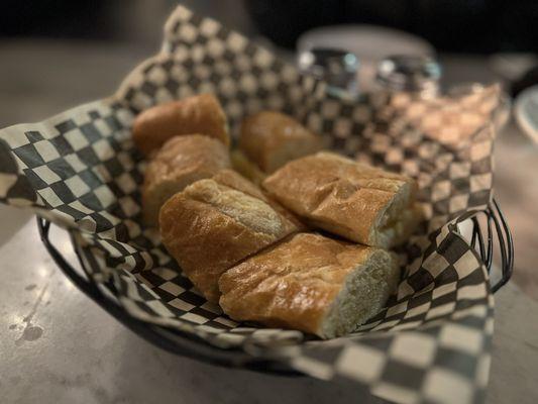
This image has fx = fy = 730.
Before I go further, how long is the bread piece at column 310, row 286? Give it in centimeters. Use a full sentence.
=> In real life, the bread piece at column 310, row 286 is about 9.0 cm long.
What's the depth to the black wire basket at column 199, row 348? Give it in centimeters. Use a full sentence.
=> From where the picture was taken, the black wire basket at column 199, row 348 is about 33.2 cm away.
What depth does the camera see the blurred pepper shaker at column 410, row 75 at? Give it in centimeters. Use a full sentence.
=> In camera coordinates, the blurred pepper shaker at column 410, row 75 has a depth of 57.8 cm.
